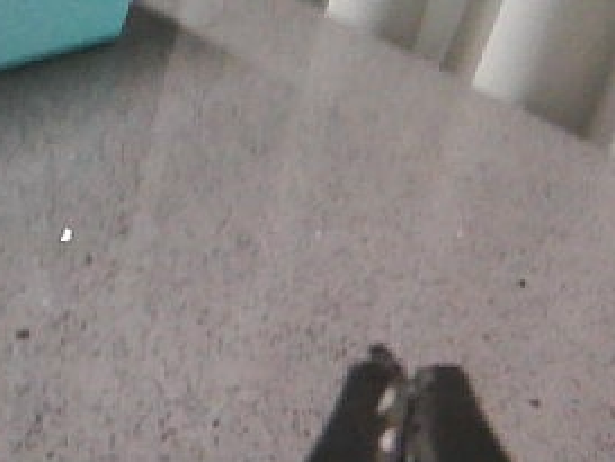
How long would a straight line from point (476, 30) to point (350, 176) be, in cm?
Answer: Around 22.0 cm.
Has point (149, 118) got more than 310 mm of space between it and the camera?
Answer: Yep
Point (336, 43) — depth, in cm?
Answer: Around 73.6 cm.
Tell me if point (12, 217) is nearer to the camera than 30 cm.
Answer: Nope
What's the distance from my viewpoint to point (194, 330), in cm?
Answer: Close to 44.3 cm.
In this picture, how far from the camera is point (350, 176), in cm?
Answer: Somewhere near 58.5 cm.
